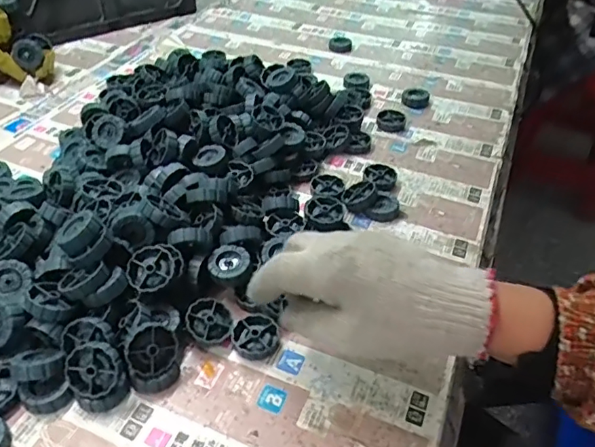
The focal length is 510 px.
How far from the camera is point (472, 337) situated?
322 mm

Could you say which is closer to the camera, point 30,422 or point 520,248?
point 30,422

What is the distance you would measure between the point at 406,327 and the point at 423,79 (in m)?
0.512

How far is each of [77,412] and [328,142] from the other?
1.314 feet

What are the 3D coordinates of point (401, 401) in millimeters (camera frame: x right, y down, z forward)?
(82, 140, 400)

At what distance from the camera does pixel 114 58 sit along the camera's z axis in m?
0.817

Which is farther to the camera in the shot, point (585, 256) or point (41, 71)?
point (585, 256)

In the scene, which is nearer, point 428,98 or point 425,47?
point 428,98

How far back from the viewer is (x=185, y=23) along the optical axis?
92.2cm

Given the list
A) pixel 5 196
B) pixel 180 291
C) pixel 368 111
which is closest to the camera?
pixel 180 291

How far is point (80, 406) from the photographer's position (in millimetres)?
388

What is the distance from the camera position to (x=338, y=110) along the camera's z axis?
2.150 ft

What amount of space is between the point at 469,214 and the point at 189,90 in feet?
1.147

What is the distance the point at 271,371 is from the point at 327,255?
0.428 ft

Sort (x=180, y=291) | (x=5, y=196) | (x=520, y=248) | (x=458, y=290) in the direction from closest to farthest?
(x=458, y=290)
(x=180, y=291)
(x=5, y=196)
(x=520, y=248)

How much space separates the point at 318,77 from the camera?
2.498ft

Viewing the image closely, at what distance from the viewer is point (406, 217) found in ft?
1.818

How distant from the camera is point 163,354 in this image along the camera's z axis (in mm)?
398

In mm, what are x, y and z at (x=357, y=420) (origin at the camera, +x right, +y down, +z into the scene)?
(45, 149, 387)

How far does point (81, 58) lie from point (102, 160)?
1.200 feet

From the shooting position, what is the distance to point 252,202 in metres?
0.543

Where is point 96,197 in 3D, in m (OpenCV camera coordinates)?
(-0.195, -0.025, 0.496)

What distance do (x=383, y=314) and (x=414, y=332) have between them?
0.075 feet
